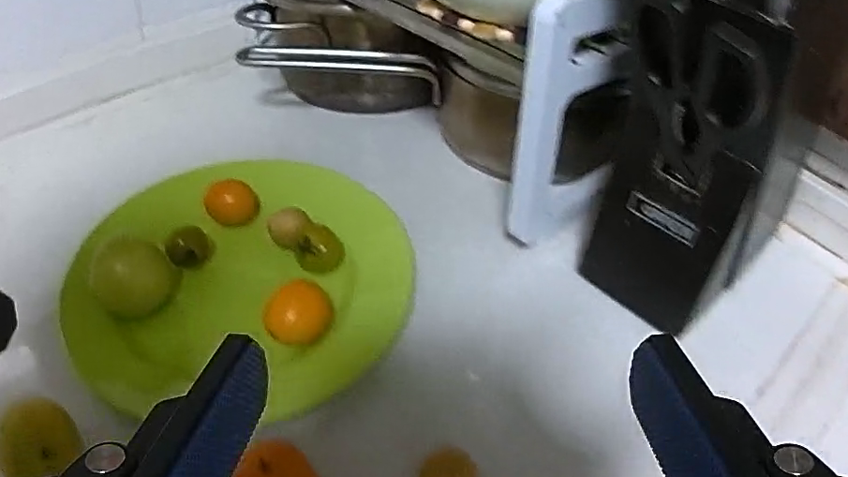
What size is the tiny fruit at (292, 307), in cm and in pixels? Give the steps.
True size ≈ 3.4 cm
Edge pixels: (275, 290), (321, 336)
Apparent size = √((321 - 275)² + (336 - 290)²) = 65 px
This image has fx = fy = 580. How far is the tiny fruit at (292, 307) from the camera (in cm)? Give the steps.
Depth = focal length × true size / apparent size = 580 × 3.4 / 65 = 30.3 cm
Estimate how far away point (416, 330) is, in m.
0.318
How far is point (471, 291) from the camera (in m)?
0.346
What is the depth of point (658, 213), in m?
0.302
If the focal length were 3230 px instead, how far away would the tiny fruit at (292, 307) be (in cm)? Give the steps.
Depth = focal length × true size / apparent size = 3230 × 3.4 / 65 = 169.0 cm
